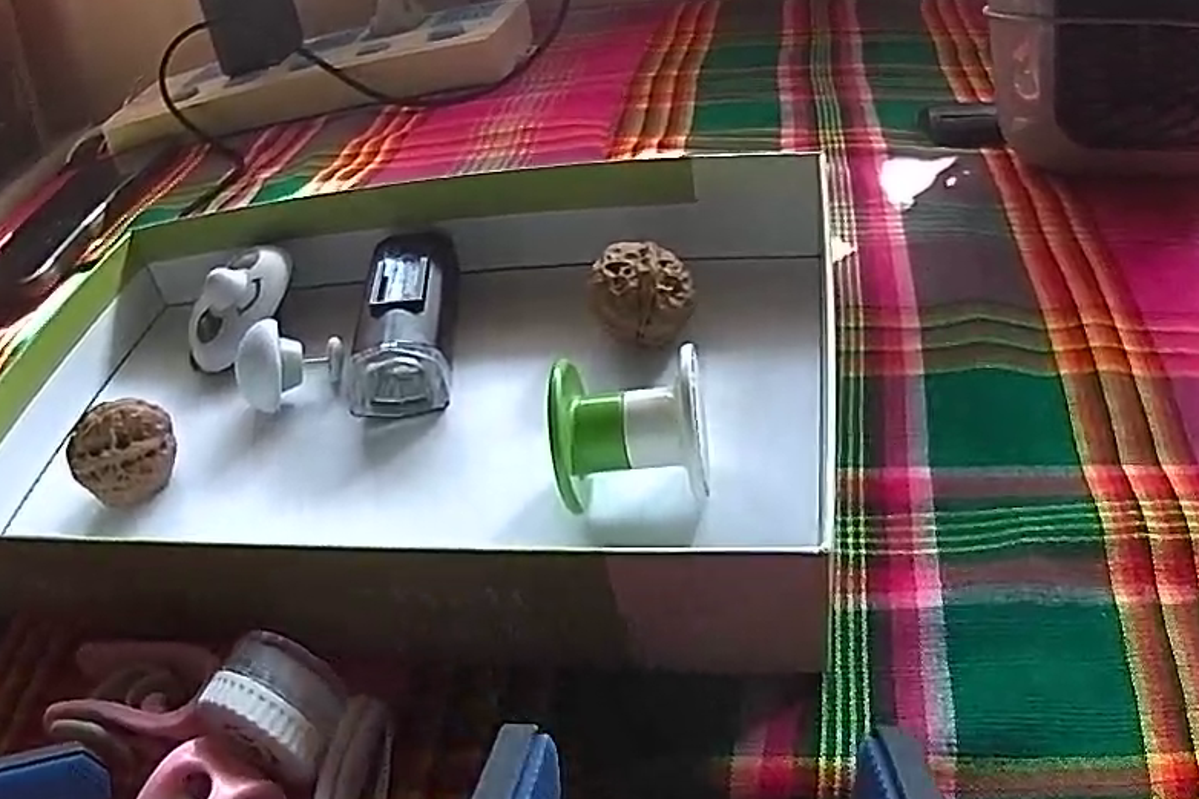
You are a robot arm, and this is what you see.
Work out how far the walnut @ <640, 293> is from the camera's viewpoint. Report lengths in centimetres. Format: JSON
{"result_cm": 23.3}
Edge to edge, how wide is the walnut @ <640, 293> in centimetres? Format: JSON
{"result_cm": 2.7}
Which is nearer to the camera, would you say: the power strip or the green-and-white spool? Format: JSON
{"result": "green-and-white spool"}
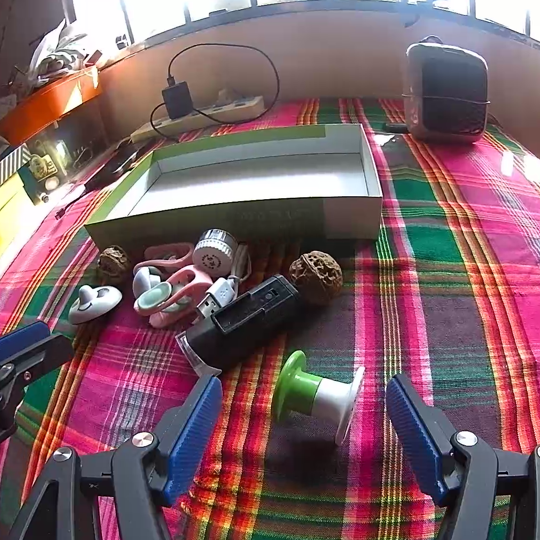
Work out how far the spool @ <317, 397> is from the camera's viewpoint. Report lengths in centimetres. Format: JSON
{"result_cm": 11.1}
